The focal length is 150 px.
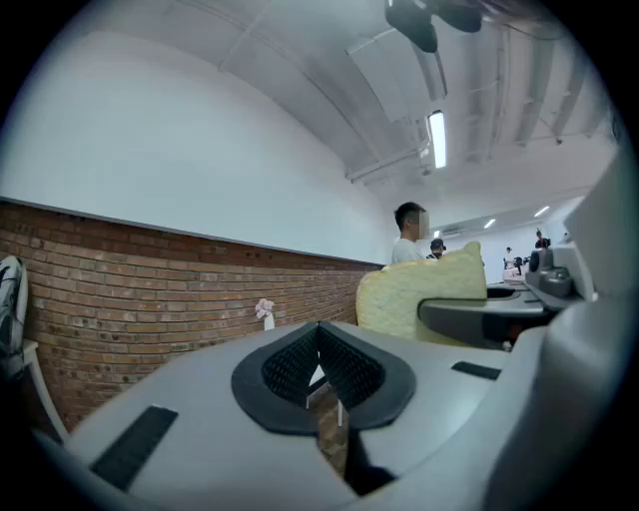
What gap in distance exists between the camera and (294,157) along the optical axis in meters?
1.324

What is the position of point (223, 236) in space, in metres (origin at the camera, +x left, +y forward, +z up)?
(0.539, 0.764, 0.092)

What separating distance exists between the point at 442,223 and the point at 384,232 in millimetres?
1461

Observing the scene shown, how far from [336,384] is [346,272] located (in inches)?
79.14

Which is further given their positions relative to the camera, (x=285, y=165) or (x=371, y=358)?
(x=285, y=165)

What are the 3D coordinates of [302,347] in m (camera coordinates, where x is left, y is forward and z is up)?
(0.011, 0.085, -0.060)

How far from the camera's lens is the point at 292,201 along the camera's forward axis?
4.032 feet

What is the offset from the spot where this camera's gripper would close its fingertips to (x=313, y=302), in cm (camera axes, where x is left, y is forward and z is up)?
(6.6, 133.0, -44.8)

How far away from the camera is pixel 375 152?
2.183m

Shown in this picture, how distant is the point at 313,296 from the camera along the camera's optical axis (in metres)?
1.454

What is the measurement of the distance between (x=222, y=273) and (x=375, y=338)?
1.003 meters

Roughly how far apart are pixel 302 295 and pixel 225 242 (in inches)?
31.30

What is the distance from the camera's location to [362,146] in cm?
204.5

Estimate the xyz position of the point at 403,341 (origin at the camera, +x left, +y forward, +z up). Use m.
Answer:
(-0.050, 0.074, -0.053)

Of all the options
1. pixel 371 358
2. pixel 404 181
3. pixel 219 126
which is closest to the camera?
pixel 371 358

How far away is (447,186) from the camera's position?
2747mm

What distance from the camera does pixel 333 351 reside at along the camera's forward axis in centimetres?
8.5

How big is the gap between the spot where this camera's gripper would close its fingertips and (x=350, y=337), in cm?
3.1

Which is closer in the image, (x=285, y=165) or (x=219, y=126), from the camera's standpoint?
(x=219, y=126)

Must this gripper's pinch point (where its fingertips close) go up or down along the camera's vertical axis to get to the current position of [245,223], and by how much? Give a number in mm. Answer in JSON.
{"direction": "up", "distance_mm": 237}

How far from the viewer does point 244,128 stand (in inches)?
35.63

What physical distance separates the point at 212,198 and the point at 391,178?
3261 mm

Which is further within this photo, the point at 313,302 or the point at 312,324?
the point at 313,302

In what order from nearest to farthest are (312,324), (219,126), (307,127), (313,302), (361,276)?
(312,324), (219,126), (313,302), (307,127), (361,276)

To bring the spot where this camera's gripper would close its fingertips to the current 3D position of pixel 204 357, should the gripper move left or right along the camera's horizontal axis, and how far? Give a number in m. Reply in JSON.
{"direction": "left", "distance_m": 0.067}

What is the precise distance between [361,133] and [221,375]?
2.605m

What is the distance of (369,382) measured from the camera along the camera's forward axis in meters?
0.059
